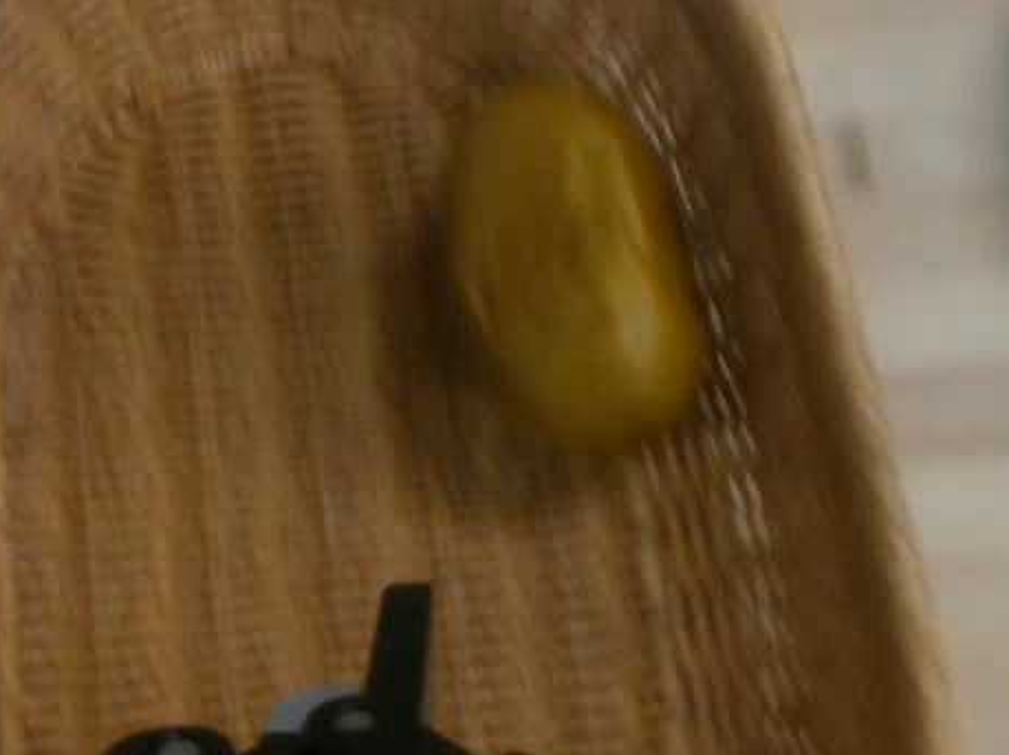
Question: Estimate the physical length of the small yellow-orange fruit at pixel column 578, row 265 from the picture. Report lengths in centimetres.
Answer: 9.0 cm

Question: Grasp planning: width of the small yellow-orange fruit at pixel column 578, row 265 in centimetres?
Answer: 5.2 cm

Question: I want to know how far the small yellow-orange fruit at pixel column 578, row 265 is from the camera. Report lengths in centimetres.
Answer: 29.5 cm

